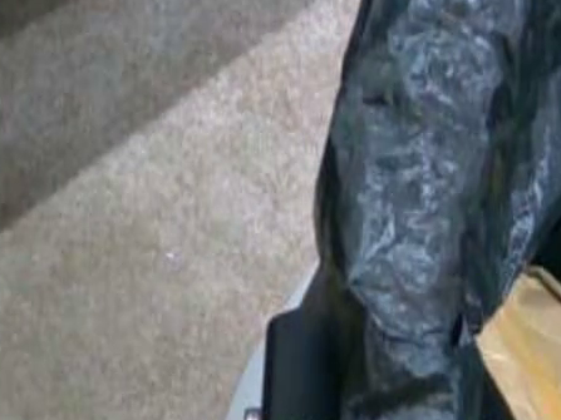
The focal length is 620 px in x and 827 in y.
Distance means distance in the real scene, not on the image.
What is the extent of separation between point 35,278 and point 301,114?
26.7 cm

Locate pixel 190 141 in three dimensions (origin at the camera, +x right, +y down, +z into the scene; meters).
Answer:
(-0.078, -0.044, 0.546)

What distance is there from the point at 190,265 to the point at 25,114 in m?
0.163

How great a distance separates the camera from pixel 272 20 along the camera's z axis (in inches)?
25.23

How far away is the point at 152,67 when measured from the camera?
57.0 cm

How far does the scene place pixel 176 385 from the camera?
44.3 centimetres

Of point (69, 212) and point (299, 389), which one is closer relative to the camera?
point (299, 389)

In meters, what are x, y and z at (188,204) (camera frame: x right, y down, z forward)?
(-0.075, -0.002, 0.516)

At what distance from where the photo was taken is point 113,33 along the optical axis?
576 mm

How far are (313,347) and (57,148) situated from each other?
1.431ft

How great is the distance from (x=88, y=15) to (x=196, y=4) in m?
0.103

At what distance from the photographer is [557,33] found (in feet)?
0.430

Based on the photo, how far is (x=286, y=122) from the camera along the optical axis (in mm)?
585

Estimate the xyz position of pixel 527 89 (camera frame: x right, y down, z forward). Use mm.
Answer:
(50, -18, 125)

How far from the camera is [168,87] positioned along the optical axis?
565 millimetres

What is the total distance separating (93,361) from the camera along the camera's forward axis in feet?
1.427

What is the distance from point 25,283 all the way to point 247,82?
24.9 centimetres

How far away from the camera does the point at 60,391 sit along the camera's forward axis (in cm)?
41.9

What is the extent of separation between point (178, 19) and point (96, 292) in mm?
237
